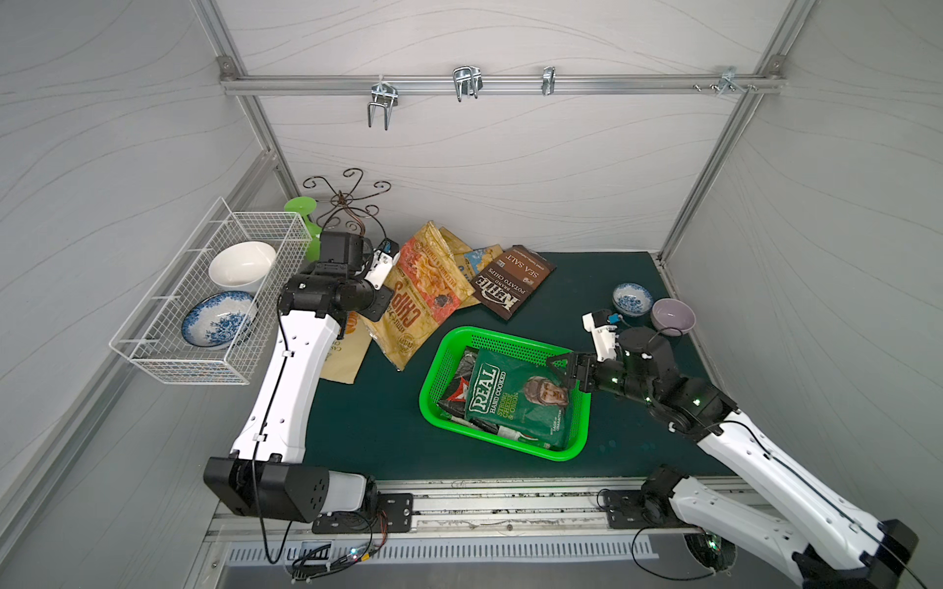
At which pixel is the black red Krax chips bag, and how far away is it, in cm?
(455, 403), 87.1 cm
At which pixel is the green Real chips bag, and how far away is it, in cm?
(527, 396), 87.3 cm
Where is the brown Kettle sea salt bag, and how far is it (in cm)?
(507, 281), 113.9 cm
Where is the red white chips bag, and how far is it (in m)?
(344, 354), 0.984 m
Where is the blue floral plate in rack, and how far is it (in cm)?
(217, 320), 66.2 cm
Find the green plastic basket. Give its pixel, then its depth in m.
(526, 393), 0.880 m
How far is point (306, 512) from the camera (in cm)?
42.0
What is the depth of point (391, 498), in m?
0.765
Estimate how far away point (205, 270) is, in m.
0.687
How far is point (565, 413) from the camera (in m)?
0.848
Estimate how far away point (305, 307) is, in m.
0.484
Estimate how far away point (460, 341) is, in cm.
93.7
